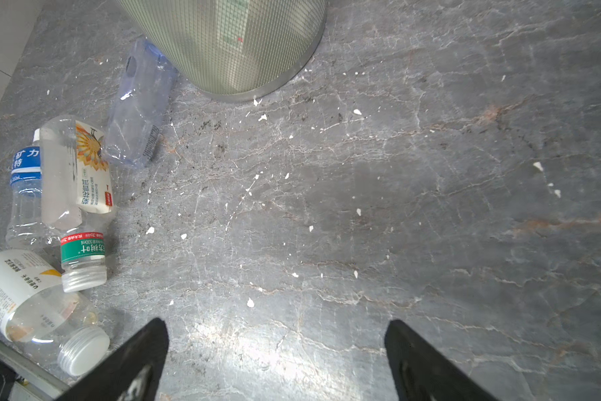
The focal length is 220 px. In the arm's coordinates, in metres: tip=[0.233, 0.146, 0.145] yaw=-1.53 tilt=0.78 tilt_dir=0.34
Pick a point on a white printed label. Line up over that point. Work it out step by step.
White printed label: at (94, 201)
Spot straight below the gripper: (313, 292)
Error right in the image ≈ -0.262 m
Error up in the image ≈ 0.098 m
Image right, in the arm's axes = (cos(yaw), sin(yaw)) = (cos(-1.53), sin(-1.53)) = (0.041, -0.999)
Image up, in the arm's axes = (-sin(yaw), cos(yaw)) = (0.999, 0.041)
Move = error right × image right + error up × image up = -0.262 × (0.041, -0.999) + 0.098 × (0.999, 0.041) = (0.087, 0.266) m
New position = tip + move = (0.233, 0.146) + (0.087, 0.266) = (0.320, 0.412) m
Distance to move = √(0.087² + 0.266²) = 0.280 m
Lined up before moving (within 0.02 m)? 0.280 ≥ 0.02, so no
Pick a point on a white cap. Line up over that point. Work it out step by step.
White cap: at (83, 351)
Spot straight below the gripper: (313, 292)
Error right in the image ≈ -0.233 m
Error up in the image ≈ -0.055 m
Image right, in the arm's axes = (cos(yaw), sin(yaw)) = (cos(-1.53), sin(-1.53)) = (0.041, -0.999)
Image up, in the arm's axes = (-sin(yaw), cos(yaw)) = (0.999, 0.041)
Move = error right × image right + error up × image up = -0.233 × (0.041, -0.999) + (-0.055) × (0.999, 0.041) = (-0.064, 0.231) m
New position = tip + move = (0.233, 0.146) + (-0.064, 0.231) = (0.169, 0.377) m
Distance to move = √((-0.064)² + 0.231²) = 0.240 m
Lined up before moving (within 0.02 m)? 0.240 ≥ 0.02, so no
